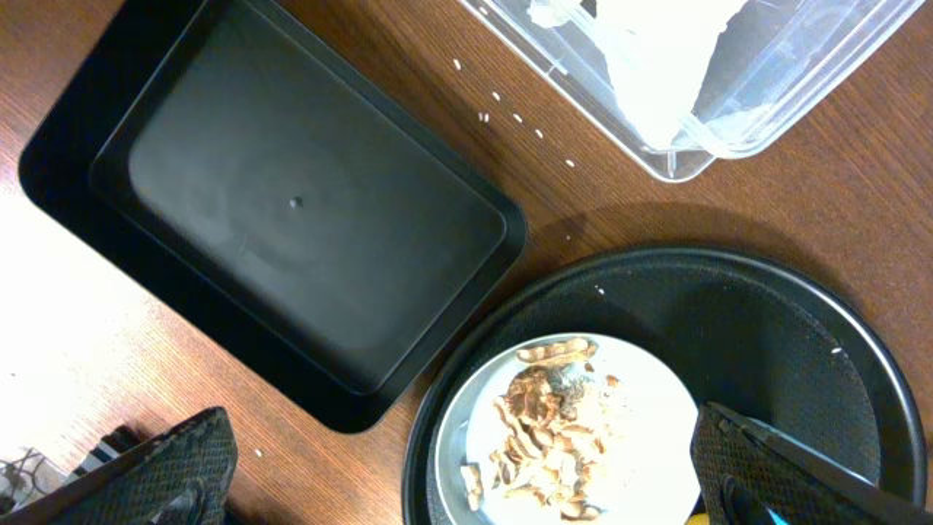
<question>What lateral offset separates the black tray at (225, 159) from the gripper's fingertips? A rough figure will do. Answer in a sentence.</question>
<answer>The left/right displacement of the black tray at (225, 159) relative to the tool tip is 17cm to the left.</answer>
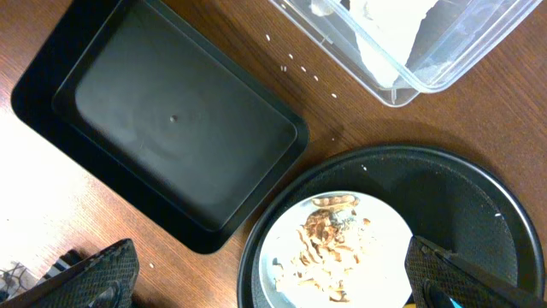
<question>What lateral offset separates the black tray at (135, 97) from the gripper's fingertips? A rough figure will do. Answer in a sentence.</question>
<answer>The left/right displacement of the black tray at (135, 97) relative to the tool tip is 16cm to the left.</answer>
